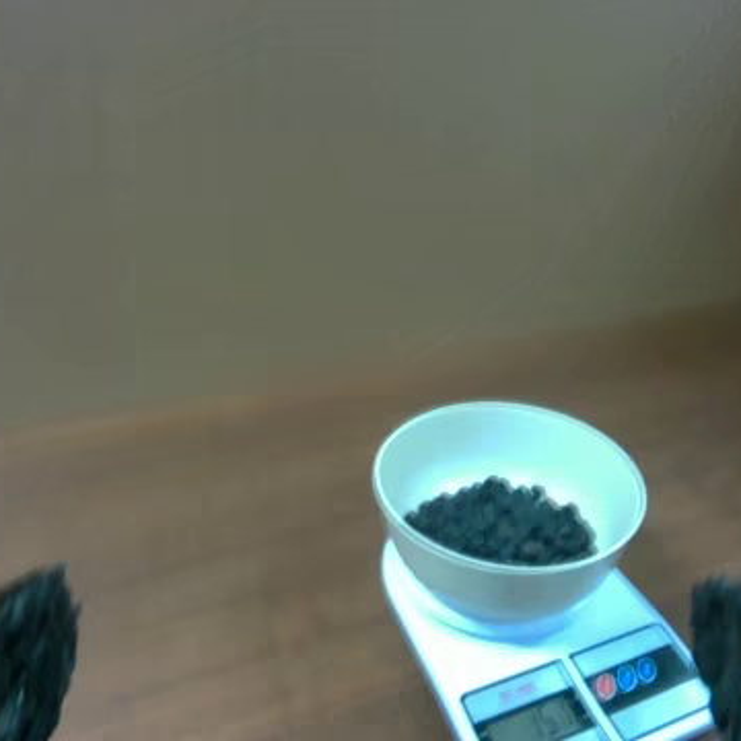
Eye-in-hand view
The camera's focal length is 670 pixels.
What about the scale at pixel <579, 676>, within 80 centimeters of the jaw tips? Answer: Yes
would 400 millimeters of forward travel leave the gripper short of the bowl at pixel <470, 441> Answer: No
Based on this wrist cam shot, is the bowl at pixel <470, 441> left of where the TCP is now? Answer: No
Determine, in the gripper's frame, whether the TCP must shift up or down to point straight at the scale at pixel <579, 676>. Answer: Down
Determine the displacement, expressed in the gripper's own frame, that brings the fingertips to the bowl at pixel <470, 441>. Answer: Right by 4.9 centimeters, then down by 18.8 centimeters, then forward by 34.6 centimeters
